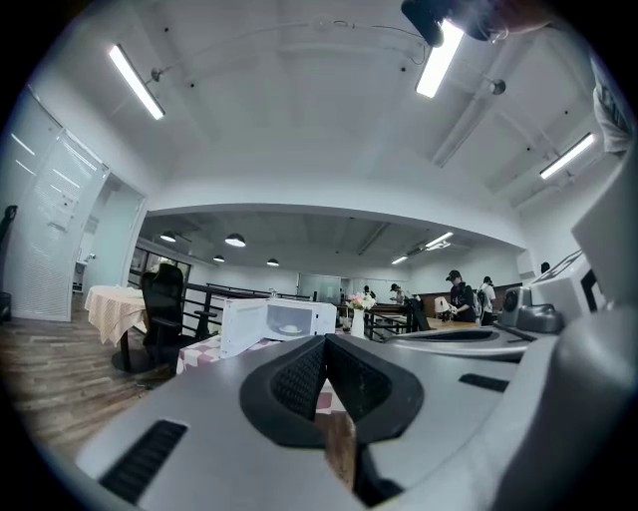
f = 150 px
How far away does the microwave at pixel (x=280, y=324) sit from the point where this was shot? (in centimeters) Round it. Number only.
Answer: 92
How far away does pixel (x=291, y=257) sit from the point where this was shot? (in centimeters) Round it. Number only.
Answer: 501
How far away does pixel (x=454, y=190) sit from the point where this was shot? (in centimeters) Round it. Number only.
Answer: 199
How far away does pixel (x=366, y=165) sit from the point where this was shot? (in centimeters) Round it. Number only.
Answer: 198
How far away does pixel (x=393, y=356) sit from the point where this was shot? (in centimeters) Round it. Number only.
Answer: 6
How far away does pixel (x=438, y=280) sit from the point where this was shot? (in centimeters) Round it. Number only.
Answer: 424
